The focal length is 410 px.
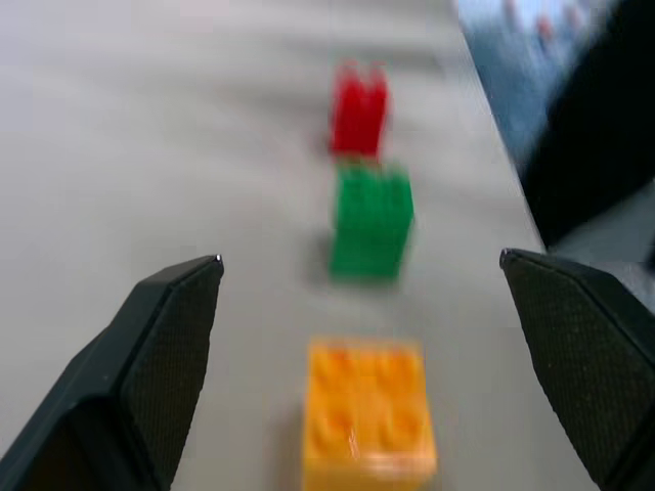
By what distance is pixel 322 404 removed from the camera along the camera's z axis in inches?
4.02

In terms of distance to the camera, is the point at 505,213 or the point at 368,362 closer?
the point at 368,362

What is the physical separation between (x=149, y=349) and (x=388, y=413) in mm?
65

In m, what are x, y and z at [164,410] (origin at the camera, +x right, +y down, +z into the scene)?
(-0.027, 0.027, 0.066)

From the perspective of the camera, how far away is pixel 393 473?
0.096 m

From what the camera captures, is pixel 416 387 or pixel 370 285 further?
pixel 370 285

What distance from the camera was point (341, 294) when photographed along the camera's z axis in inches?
6.76

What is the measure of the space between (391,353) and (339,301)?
0.192ft

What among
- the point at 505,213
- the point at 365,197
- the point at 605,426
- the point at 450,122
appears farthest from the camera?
the point at 450,122

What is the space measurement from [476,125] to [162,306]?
0.273m

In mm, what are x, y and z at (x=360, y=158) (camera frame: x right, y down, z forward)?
(19, -52, 236)

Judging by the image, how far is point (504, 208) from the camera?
22.3 centimetres

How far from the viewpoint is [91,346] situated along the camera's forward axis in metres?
0.063

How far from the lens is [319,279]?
0.577 ft

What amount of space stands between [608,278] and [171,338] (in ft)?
0.261

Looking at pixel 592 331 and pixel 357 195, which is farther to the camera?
pixel 357 195

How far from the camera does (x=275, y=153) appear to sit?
0.780ft

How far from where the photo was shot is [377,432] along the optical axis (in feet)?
0.323

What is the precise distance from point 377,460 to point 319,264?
3.86 inches

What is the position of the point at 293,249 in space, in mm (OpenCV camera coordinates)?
(-16, 1, 186)

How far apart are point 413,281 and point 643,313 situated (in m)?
0.115

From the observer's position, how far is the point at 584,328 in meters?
0.070

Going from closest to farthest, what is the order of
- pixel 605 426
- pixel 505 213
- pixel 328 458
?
pixel 605 426
pixel 328 458
pixel 505 213
